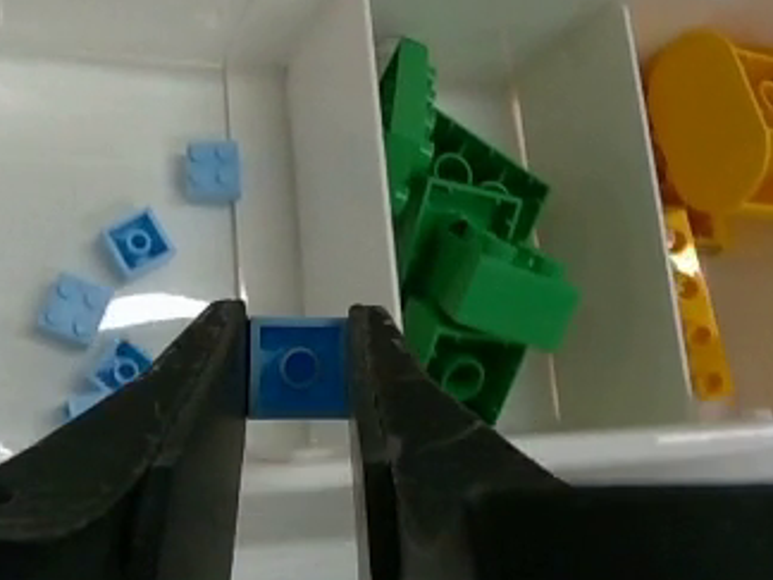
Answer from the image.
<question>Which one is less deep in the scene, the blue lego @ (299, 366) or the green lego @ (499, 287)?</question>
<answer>The blue lego is the nearer one.</answer>
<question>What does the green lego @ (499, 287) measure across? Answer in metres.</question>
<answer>Roughly 0.025 metres.</answer>
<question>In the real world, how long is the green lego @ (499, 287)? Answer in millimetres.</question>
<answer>My estimate is 42 millimetres.</answer>
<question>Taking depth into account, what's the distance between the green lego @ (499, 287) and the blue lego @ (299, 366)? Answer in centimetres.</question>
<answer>Estimated: 11.2 centimetres.</answer>
